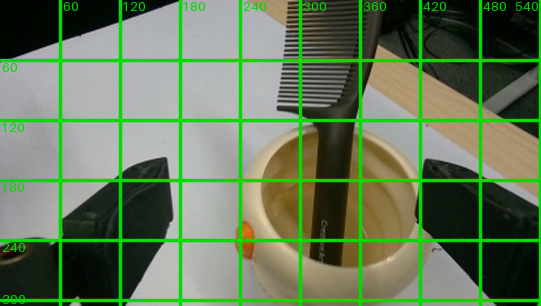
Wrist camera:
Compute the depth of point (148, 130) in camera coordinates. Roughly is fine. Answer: about 0.30 m
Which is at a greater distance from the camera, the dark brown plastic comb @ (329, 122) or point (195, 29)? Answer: point (195, 29)
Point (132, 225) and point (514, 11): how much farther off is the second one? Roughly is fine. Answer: about 1.11 m
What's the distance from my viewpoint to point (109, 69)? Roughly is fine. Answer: about 0.36 m
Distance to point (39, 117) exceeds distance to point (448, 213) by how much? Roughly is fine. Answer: about 0.24 m
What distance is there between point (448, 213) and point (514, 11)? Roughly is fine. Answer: about 1.58 m
